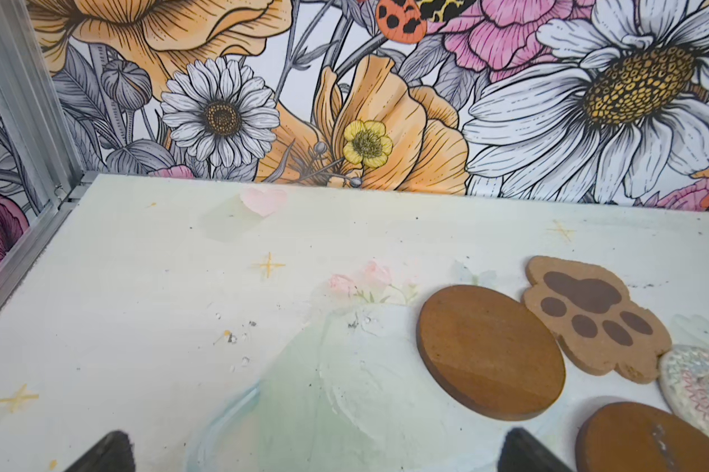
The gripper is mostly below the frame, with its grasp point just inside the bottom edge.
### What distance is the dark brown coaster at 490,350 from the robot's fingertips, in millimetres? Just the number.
240

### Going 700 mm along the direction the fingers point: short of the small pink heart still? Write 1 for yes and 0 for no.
0

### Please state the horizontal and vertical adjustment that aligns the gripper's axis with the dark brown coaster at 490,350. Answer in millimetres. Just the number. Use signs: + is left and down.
[-136, 114]

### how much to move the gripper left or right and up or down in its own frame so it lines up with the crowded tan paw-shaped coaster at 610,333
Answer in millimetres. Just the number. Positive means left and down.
[-250, 122]

